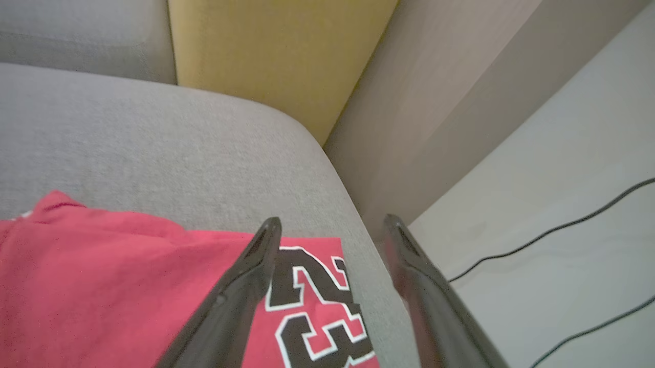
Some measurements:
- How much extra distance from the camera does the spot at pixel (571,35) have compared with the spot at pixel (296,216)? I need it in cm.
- The spot at pixel (571,35) sits deeper in the scene than the spot at pixel (296,216), by 8.8 cm.
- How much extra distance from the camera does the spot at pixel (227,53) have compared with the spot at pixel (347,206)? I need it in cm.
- The spot at pixel (227,53) sits deeper in the scene than the spot at pixel (347,206), by 5.6 cm.
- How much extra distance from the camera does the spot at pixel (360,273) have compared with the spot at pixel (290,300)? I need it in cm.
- The spot at pixel (360,273) sits deeper in the scene than the spot at pixel (290,300), by 7.4 cm.
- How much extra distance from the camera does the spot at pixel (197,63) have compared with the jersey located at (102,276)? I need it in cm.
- The spot at pixel (197,63) sits deeper in the scene than the jersey located at (102,276), by 25.5 cm.
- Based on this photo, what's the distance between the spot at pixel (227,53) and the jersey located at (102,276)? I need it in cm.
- The distance separating the spot at pixel (227,53) and the jersey located at (102,276) is roughly 34.8 cm.
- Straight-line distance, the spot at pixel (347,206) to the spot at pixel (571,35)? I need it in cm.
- The spot at pixel (347,206) and the spot at pixel (571,35) sit about 40.3 cm from each other.
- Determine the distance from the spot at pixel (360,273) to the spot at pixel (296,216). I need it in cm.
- The segment joining the spot at pixel (360,273) and the spot at pixel (296,216) has a length of 8.2 cm.
